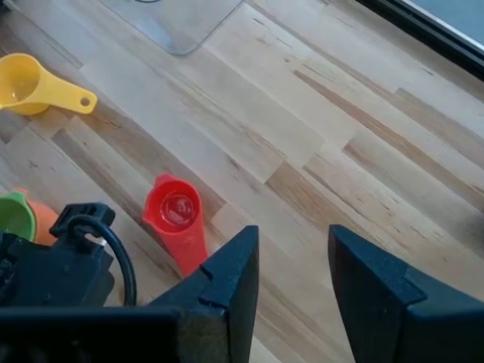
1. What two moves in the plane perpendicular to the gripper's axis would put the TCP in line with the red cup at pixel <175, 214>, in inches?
4.6 in left / 4.3 in down
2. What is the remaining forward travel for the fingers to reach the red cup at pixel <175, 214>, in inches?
9.6 in
